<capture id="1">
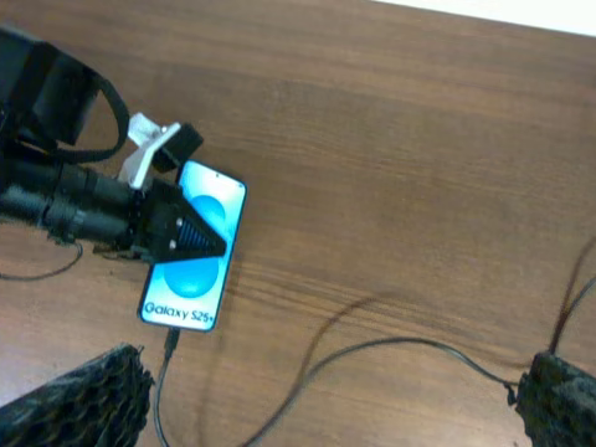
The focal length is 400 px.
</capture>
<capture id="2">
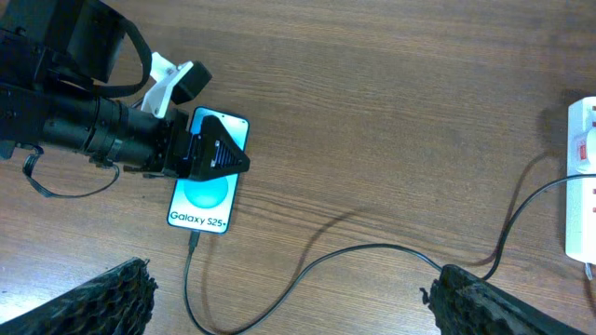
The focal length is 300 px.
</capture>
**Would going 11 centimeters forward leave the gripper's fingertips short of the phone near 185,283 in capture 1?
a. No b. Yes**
b.

